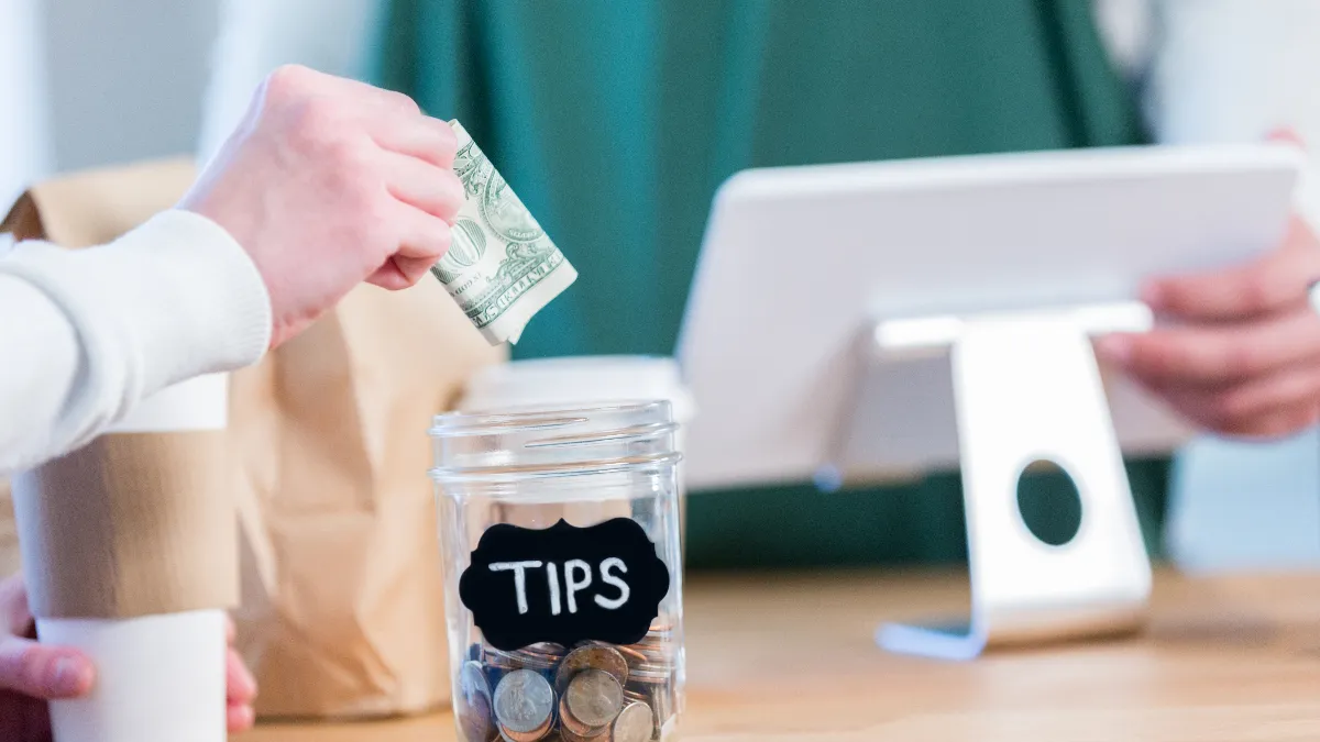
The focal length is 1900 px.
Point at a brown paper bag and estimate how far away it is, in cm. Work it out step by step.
Position in the image: (349, 505)
Edge pixels: (325, 715), (372, 287)
Apparent size = √((372 - 325)² + (715 - 287)²) = 431 px
Real size ≈ 17.2 cm
Depth = focal length × real size / apparent size = 1900 × 17.2 / 431 = 75.8 cm
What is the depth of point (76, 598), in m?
0.634
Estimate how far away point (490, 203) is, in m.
0.660
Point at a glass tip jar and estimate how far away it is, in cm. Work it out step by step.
Position in the image: (562, 571)
Edge pixels: (547, 407), (575, 740)
Apparent size = √((575 - 547)² + (740 - 407)²) = 334 px
Real size ≈ 11.1 cm
Depth = focal length × real size / apparent size = 1900 × 11.1 / 334 = 63.1 cm
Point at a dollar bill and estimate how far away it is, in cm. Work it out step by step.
Position in the image: (496, 251)
Edge pixels: (457, 122), (520, 335)
Apparent size = √((520 - 457)² + (335 - 122)²) = 222 px
Real size ≈ 7.7 cm
Depth = focal length × real size / apparent size = 1900 × 7.7 / 222 = 65.9 cm
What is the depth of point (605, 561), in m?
0.623
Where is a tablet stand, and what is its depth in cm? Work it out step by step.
Position in the image: (997, 444)
Edge pixels: (1023, 314), (1044, 642)
Apparent size = √((1044 - 1023)² + (642 - 314)²) = 329 px
Real size ≈ 14.8 cm
Depth = focal length × real size / apparent size = 1900 × 14.8 / 329 = 85.5 cm
